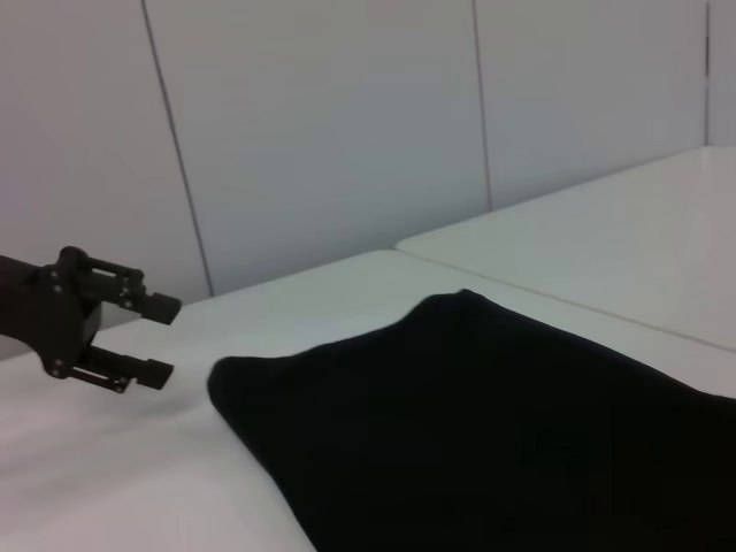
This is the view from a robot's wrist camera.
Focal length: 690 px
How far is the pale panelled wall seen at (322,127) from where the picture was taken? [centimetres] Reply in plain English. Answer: The pale panelled wall seen at (322,127) is at a depth of 82.4 cm.
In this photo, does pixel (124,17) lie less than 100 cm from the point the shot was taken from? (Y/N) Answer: Y
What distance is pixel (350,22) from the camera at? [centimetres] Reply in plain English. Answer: Along the camera's viewing axis, pixel (350,22) is 80.8 cm out.
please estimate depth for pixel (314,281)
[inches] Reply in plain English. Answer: From the lens, pixel (314,281) is about 30.1 in away.
